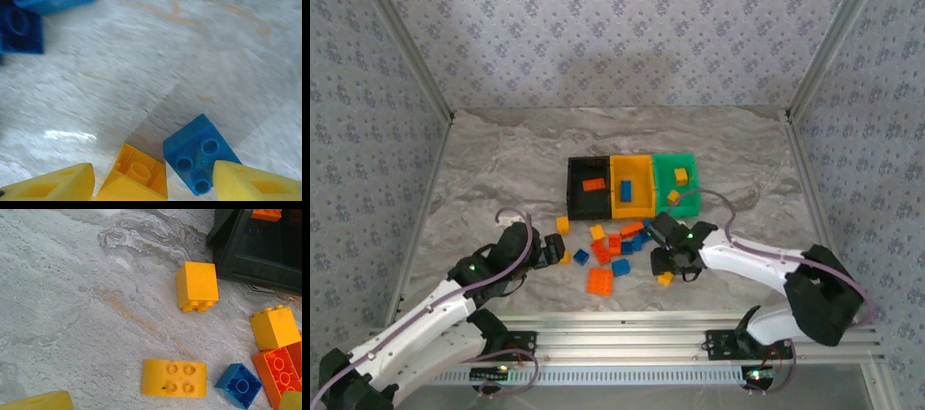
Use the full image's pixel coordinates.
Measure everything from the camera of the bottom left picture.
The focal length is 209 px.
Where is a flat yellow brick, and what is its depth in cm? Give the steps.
Position in the image: (174, 378)
Edge pixels: (142, 376), (206, 381)
Size in pixels = √((206 - 142)² + (381 - 376)²) = 64 px
Physical size ≈ 6.1 cm
Depth = focal length × physical size / size in pixels = 209 × 6.1 / 64 = 19.9 cm
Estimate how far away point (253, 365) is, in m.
0.231
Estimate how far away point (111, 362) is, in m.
0.191
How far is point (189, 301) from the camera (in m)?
0.196
